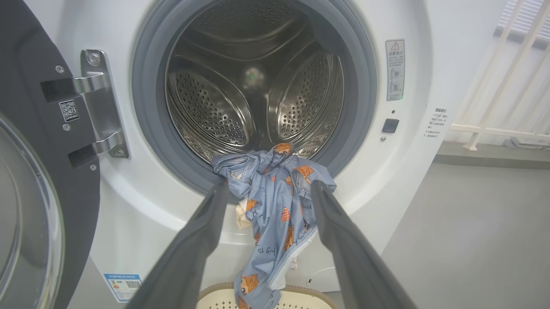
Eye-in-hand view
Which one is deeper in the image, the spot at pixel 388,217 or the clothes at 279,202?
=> The spot at pixel 388,217 is further away.
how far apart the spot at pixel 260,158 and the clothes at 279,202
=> Best guess: 9.6 cm.
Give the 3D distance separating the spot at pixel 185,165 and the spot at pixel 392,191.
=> 35.0 cm or so.
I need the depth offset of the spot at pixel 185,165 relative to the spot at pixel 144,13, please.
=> Approximately 9.9 cm.
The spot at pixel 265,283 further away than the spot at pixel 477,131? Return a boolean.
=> False
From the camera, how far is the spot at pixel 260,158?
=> I'd estimate 39.1 cm.
